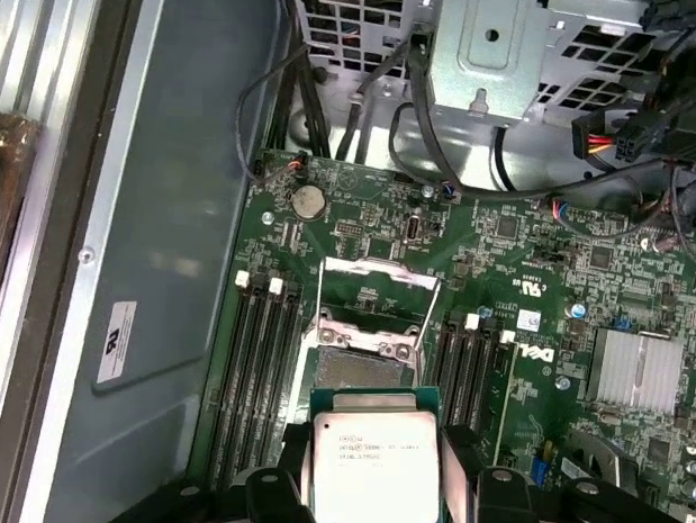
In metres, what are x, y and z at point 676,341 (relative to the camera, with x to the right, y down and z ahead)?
(0.194, 0.047, 0.260)

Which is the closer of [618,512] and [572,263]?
[618,512]

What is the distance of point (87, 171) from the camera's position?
0.130m

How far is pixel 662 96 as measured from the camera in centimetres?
19.3

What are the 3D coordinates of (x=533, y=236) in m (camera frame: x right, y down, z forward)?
(0.113, -0.015, 0.271)

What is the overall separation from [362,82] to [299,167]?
0.082 meters

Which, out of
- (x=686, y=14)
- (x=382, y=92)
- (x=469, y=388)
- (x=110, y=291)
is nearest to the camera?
(x=110, y=291)

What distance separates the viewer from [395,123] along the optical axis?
0.759 ft

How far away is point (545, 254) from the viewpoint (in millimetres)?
261

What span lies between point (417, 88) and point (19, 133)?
0.278 meters

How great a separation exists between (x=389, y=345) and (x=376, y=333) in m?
0.011

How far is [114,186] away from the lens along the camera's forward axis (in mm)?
130

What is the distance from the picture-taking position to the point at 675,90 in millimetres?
192

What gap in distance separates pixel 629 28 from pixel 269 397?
26.5 centimetres

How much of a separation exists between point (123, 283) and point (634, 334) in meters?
0.266

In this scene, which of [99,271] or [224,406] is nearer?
[99,271]

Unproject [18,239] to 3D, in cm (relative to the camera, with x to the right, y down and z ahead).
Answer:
(-23.2, -1.6, 31.0)

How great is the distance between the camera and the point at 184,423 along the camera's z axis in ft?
0.870

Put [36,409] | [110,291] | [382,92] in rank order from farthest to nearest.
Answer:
[382,92], [110,291], [36,409]

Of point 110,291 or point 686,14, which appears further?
point 686,14

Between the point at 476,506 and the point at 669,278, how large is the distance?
237 mm

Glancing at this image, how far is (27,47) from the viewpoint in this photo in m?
0.321

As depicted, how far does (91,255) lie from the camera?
0.422 ft
